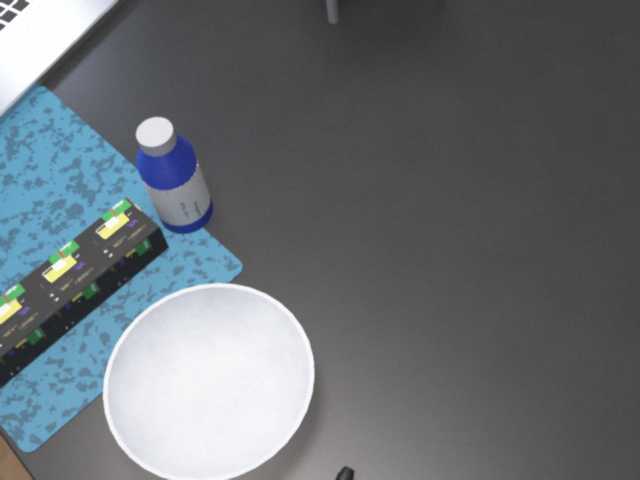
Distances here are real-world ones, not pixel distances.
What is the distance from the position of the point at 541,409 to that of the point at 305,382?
0.184 m

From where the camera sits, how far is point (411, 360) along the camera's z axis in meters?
0.718

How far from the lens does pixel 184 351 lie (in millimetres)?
730

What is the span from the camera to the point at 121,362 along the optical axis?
69.6 cm

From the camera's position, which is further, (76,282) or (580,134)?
(580,134)

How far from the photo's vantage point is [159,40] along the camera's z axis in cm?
93.4

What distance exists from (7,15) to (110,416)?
19.95 inches

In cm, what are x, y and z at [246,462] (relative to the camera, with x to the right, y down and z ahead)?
(-5.5, 16.6, 66.1)

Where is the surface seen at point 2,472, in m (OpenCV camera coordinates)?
(-0.608, 0.445, 1.697)

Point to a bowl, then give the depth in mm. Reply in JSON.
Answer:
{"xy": [208, 383], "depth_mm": 720}

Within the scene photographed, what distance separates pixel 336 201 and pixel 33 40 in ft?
1.255

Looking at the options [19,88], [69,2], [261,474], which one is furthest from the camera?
[69,2]

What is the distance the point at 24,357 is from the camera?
0.735 meters

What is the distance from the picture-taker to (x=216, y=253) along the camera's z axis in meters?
0.787

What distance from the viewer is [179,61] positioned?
0.916 metres

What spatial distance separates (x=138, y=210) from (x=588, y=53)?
46.0cm

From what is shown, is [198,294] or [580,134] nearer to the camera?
[198,294]

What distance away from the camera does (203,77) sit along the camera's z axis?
0.901 meters
